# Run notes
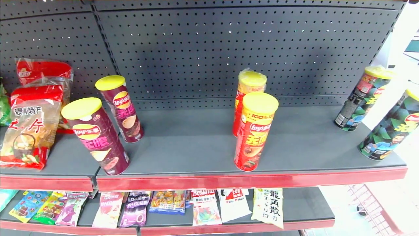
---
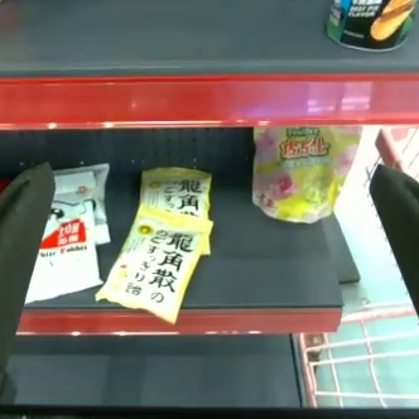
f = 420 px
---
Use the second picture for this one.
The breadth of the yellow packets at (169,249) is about 121 mm.
